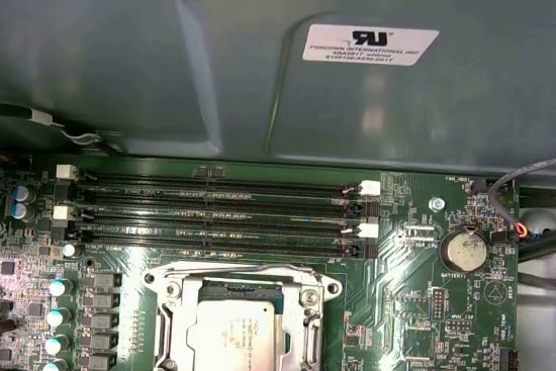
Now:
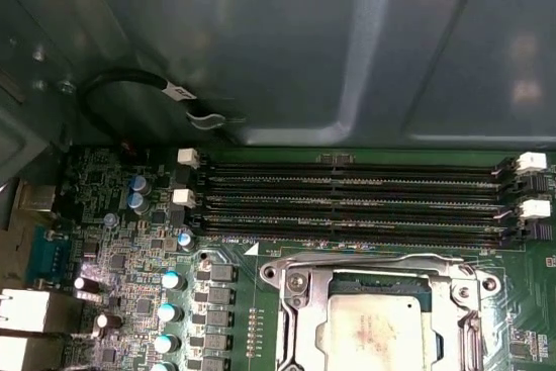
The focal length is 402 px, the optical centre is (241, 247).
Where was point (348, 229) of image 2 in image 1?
[218, 241]
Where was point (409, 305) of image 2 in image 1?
[265, 309]
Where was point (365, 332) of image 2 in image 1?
[228, 332]
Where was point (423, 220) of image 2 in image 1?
[283, 233]
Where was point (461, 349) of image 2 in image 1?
[304, 344]
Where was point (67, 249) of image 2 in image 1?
out of view
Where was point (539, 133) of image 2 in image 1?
[382, 159]
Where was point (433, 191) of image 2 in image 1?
[293, 206]
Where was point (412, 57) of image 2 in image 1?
[253, 113]
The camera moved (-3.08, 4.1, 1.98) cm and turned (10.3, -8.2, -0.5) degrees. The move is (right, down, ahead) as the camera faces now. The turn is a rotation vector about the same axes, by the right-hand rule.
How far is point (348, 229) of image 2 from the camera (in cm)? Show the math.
In image 1: (218, 241)
Lens distortion: small
Corrected for the turn = (218, 241) rotated by (-10.3, 8.2, 0.5) degrees = (276, 314)
Disparity in y = 314 - 229 = 85 px
Pixels from centre = 314 - 247 = 67 px
Depth = (focal length · move down - pixels from centre · move ahead) / disparity = (402 · 4.1 - 67 · 1.98) / 85 = (1648.2 - 132.66) / 85 = 1515.54 / 85 = 17.8 cm
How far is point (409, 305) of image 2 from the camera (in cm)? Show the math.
In image 1: (265, 309)
Lens distortion: small
Corrected for the turn = (265, 309) rotated by (-10.3, 8.2, 0.5) degrees = (325, 389)
Disparity in x = 325 - 409 = -84 px
Pixels from centre = 325 - 241 = 84 px
Depth = (focal length · move right - pixels from centre · move ahead) / disparity = (402 · (-3.08) - 84 · 1.98) / (-84) = (-1238.16 - 166.32) / (-84) = -1404.48 / (-84) = 16.7 cm
